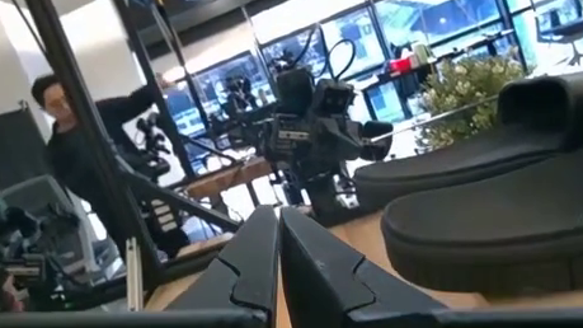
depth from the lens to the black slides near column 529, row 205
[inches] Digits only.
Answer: 8.4
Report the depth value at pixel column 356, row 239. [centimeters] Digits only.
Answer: 66.1
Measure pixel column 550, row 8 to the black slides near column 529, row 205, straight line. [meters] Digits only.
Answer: 4.659
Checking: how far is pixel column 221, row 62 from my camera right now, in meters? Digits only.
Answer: 4.305
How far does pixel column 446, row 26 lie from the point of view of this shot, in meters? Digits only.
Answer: 4.222
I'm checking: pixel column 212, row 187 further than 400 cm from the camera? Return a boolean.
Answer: False
